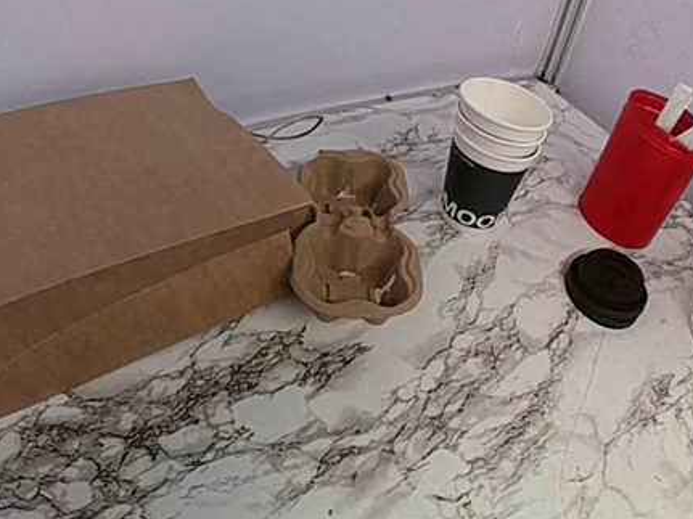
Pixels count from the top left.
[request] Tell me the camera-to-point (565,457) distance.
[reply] Approx. 0.391 m.
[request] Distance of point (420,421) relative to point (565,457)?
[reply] Approx. 0.124 m.
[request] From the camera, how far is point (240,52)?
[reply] Approx. 0.584 m.
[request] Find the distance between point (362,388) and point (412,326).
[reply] Approx. 0.077 m.
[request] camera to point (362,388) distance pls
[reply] Approx. 0.414 m.
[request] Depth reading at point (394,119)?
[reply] Approx. 0.690 m.
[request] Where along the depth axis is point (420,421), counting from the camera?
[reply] Approx. 0.400 m.
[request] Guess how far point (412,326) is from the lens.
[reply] Approx. 0.461 m.
